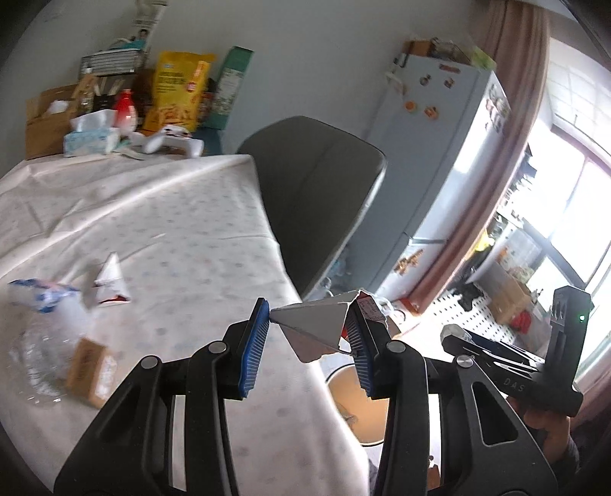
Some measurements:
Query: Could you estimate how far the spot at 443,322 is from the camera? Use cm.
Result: about 149.4 centimetres
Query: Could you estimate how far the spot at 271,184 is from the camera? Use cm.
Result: about 68.2 centimetres
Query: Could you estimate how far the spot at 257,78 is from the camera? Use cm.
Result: about 79.3 centimetres
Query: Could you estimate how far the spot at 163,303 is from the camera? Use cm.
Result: about 19.3 centimetres
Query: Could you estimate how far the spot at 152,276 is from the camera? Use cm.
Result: about 21.2 centimetres
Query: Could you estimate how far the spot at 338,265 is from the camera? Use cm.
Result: about 113.1 centimetres
